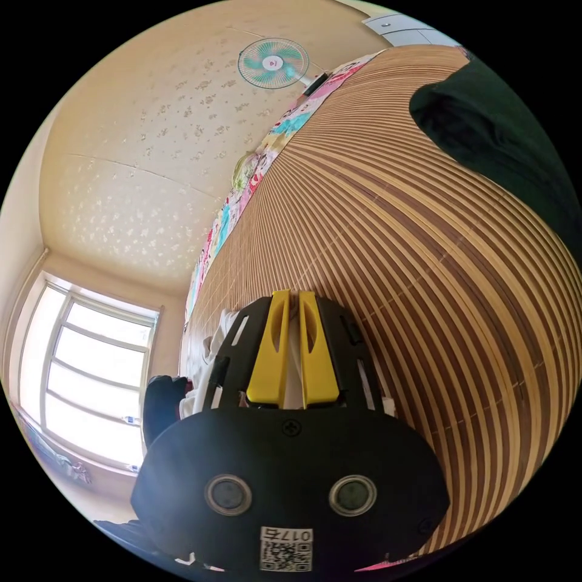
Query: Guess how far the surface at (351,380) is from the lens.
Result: approx. 2.5 inches
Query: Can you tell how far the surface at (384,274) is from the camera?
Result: approx. 4.4 inches
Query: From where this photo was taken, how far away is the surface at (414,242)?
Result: approx. 3.8 inches
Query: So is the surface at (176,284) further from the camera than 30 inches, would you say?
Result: yes
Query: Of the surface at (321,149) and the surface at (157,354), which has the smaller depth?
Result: the surface at (321,149)
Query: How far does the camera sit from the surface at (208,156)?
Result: approx. 35.2 inches
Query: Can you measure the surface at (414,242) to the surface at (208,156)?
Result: approx. 56.5 inches
